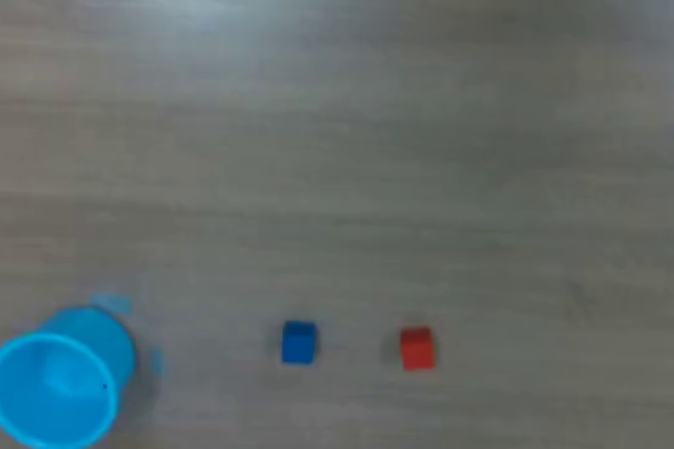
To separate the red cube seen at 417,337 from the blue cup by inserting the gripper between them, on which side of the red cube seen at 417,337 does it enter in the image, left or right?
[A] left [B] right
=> [A] left
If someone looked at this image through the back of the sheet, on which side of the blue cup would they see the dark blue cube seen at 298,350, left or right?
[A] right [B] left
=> [B] left
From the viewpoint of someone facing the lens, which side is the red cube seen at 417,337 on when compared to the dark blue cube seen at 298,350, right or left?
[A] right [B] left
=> [B] left
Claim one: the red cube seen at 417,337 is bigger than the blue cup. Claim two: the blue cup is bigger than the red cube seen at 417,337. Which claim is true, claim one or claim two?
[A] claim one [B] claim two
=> [B] claim two
